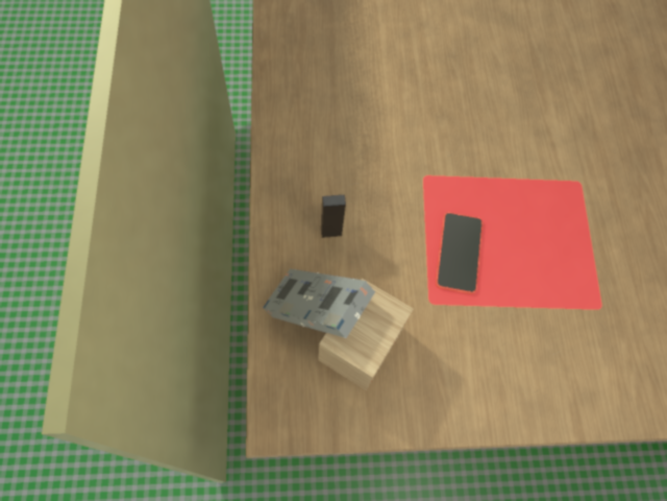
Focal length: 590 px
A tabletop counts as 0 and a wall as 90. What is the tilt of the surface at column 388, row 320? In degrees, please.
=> 0 deg.
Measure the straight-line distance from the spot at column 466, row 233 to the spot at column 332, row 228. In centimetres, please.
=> 25.8 centimeters.
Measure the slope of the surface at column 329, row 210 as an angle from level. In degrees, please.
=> 89 deg.
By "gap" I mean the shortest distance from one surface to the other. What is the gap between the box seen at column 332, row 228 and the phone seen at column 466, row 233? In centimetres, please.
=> 18.5 centimeters.
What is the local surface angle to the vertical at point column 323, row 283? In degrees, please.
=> 44 deg.
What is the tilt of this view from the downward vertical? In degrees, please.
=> 23 deg.
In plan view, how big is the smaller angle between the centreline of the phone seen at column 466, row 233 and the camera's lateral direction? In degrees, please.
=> 80 deg.
